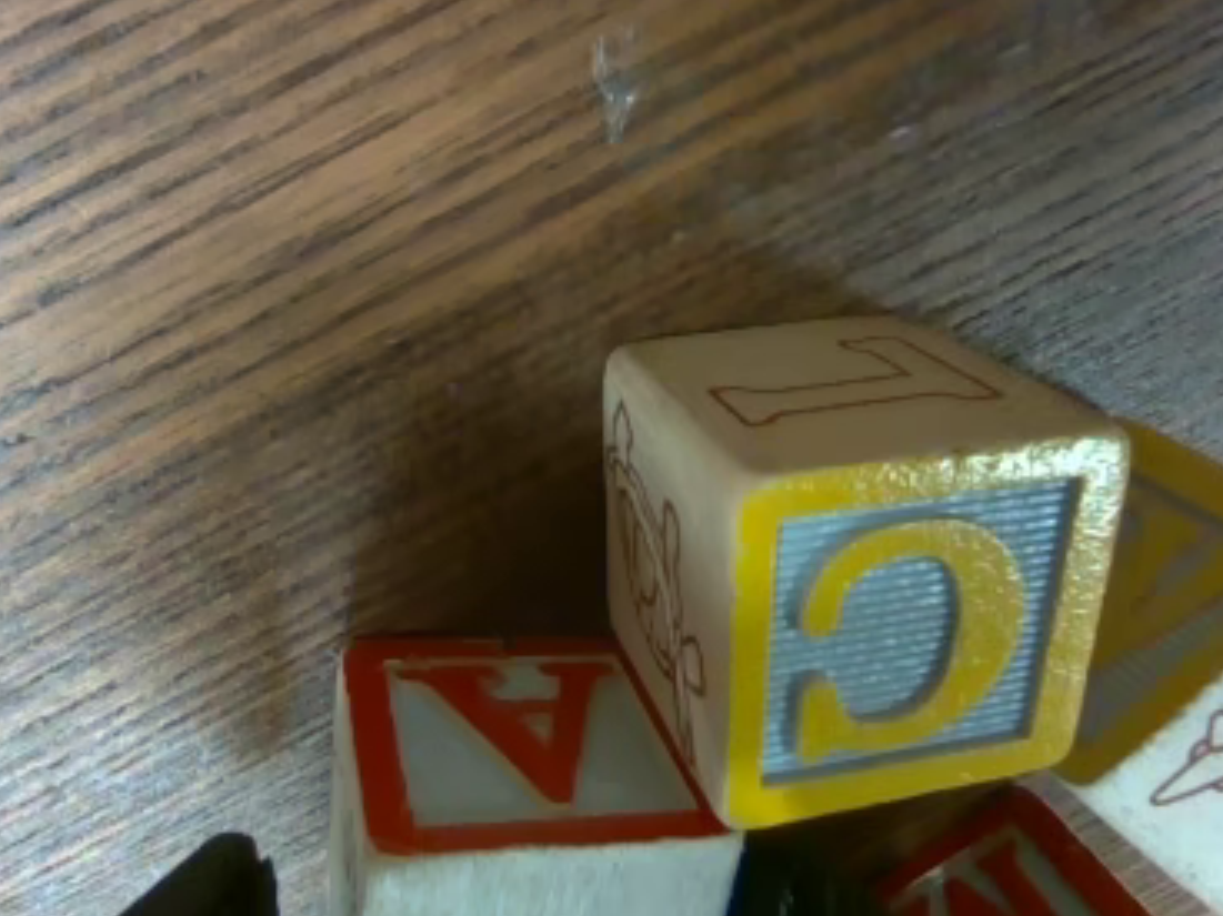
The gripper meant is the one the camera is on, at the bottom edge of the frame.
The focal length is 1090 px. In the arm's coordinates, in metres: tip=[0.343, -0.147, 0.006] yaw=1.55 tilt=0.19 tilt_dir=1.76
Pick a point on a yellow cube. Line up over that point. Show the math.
Yellow cube: at (868, 487)
Spot straight below the gripper: (510, 888)
Offset right in the image ≈ 0.020 m
Offset up in the image ≈ 0.042 m
Image right, in the arm's axes = (cos(yaw), sin(yaw)) = (cos(1.55), sin(1.55)) = (0.021, 1.000)
Image up, in the arm's axes = (-sin(yaw), cos(yaw)) = (-1.000, 0.021)
Move = offset right × image right + offset up × image up = 0.020 × (0.021, 1.000) + 0.042 × (-1.000, 0.021) = (-0.042, 0.021) m
Goal = tip + move = (0.343, -0.147) + (-0.042, 0.021) = (0.301, -0.126) m
Length of the move = √((-0.042)² + 0.021²) = 0.047 m
Already lined up (within 0.02 m)? 0.047 ≥ 0.02, so no
